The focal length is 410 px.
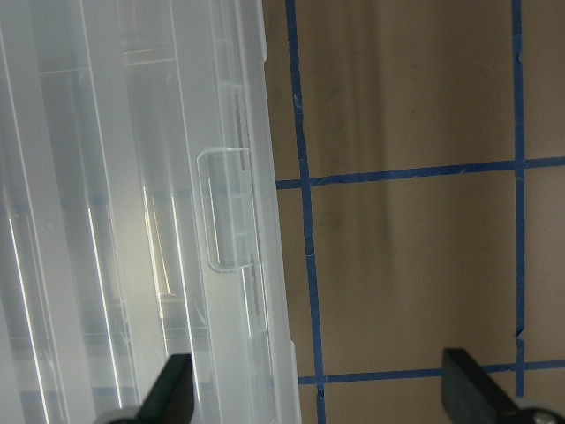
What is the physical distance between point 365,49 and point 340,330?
0.320 m

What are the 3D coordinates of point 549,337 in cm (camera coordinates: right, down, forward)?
(31.1, 14.7, 47.8)

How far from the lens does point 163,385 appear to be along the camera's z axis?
12.2 cm

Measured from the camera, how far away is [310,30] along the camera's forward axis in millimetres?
442

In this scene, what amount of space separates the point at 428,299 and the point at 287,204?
19.8cm

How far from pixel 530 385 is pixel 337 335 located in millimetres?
238

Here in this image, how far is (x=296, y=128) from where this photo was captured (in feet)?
1.500

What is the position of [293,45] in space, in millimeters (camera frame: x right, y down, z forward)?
(10, -180, 445)

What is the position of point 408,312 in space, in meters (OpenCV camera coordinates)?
(0.145, 0.117, 0.481)

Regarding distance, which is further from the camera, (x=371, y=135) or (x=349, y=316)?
(x=349, y=316)

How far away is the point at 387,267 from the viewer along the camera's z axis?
0.475 meters

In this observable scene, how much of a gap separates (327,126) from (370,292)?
19.7 cm

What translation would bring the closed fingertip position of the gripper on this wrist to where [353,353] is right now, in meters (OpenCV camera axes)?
(0.071, 0.112, 0.331)

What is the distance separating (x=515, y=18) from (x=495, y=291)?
29.9 cm

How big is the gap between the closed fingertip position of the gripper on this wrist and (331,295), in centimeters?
32.7

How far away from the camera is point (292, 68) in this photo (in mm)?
448

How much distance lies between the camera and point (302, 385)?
499mm

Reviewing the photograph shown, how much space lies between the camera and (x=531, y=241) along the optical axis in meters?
0.464

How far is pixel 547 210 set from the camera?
0.458 m

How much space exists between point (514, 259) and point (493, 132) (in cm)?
14.6

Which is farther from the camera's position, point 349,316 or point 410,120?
point 349,316

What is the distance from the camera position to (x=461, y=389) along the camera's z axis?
0.129m

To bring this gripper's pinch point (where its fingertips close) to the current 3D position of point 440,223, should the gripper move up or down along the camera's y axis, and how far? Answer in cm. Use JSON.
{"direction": "up", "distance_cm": 4.5}

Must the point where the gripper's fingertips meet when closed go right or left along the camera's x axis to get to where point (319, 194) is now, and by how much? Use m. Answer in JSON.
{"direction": "right", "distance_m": 0.028}
